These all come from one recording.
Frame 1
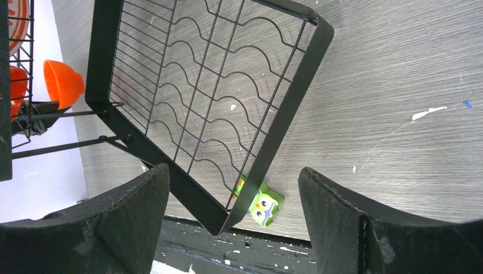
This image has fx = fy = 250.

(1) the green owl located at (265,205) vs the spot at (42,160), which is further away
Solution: the spot at (42,160)
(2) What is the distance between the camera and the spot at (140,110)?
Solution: 0.484 m
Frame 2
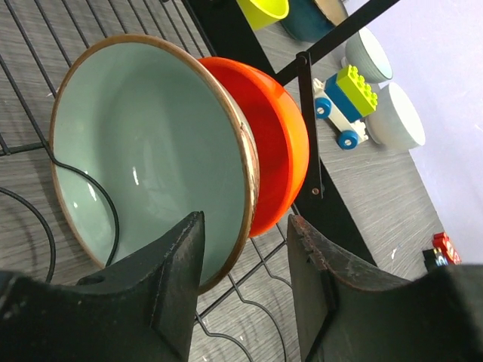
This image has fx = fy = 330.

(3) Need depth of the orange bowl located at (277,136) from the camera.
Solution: 0.169 m
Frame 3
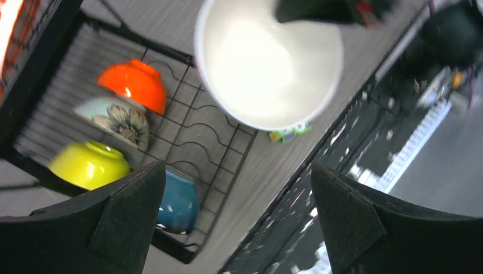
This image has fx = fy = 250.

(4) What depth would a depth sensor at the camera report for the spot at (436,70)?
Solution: 0.401 m
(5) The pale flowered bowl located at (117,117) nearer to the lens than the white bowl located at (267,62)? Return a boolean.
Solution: false
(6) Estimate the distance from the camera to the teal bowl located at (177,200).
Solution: 0.323 m
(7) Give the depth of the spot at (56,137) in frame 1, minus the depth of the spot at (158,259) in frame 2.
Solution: 0.653 m
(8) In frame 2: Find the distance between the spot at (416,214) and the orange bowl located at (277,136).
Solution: 0.517 m
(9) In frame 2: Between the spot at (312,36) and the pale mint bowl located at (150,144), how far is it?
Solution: 0.390 m
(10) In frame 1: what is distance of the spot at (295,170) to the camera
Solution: 0.322 m
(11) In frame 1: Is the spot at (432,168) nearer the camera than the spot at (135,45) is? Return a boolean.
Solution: true
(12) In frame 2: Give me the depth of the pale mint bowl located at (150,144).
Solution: 0.174 m
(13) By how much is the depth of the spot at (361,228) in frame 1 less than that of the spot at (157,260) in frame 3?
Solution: 0.347 m
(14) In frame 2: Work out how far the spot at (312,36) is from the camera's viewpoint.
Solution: 0.476 m
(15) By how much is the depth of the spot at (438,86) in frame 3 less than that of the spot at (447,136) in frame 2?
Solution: 0.246 m
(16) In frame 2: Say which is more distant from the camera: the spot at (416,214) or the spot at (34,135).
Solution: the spot at (416,214)
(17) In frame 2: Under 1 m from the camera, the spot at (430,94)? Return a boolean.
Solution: true
